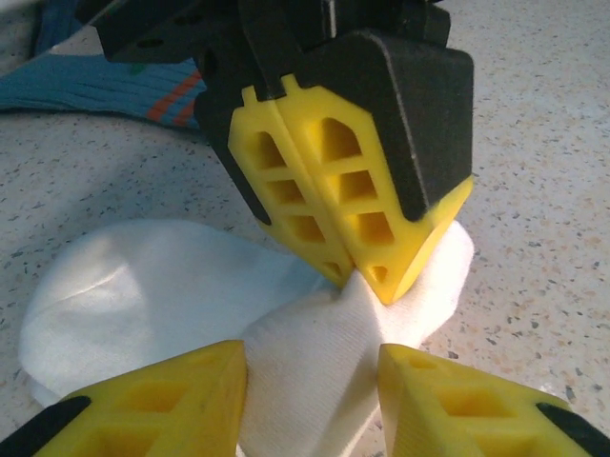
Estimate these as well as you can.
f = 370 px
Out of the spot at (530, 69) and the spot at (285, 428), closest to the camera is the spot at (285, 428).
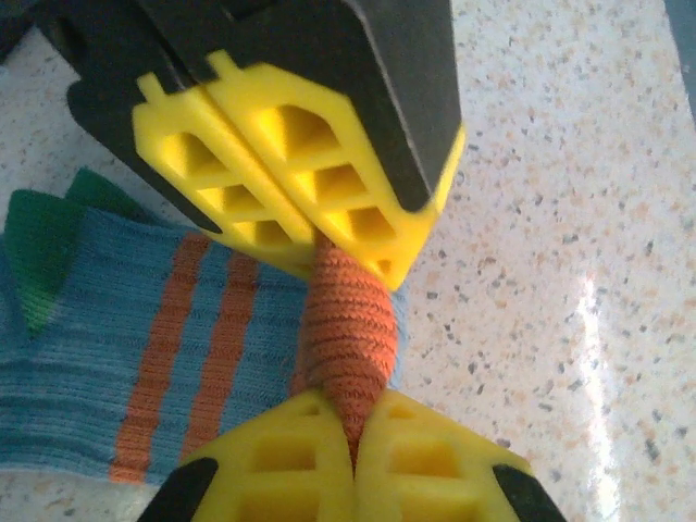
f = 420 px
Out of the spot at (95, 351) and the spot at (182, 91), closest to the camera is the spot at (182, 91).
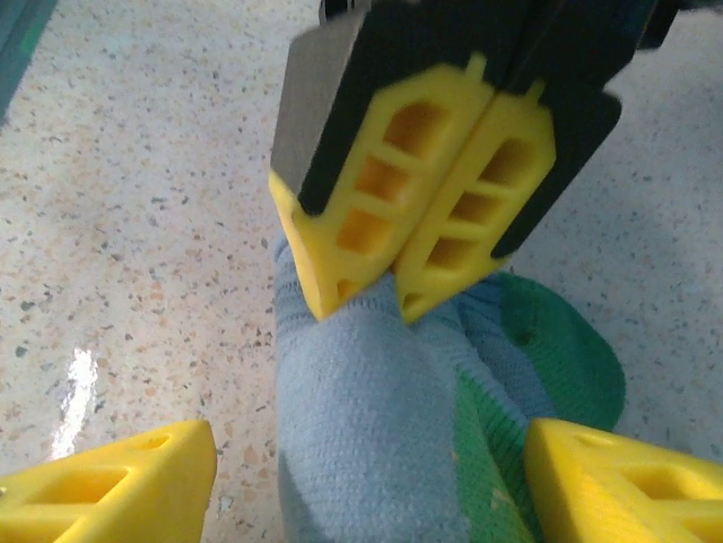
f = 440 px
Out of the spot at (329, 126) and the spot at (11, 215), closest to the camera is the spot at (329, 126).
